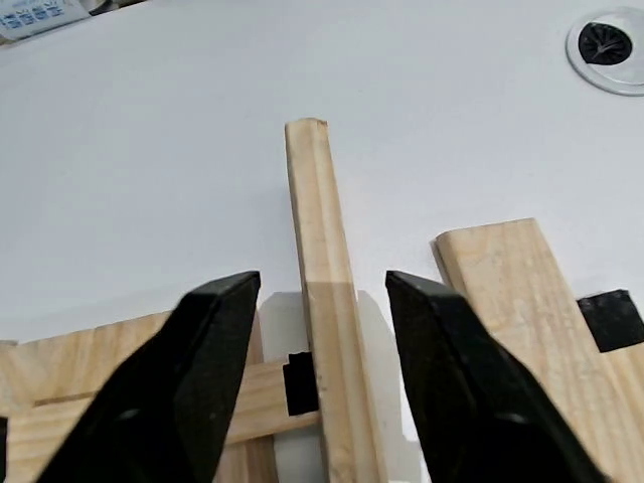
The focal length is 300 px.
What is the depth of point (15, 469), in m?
0.13
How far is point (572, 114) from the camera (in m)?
0.16
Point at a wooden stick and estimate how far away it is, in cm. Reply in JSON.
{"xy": [349, 428], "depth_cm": 9.0}
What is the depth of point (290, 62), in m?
0.20
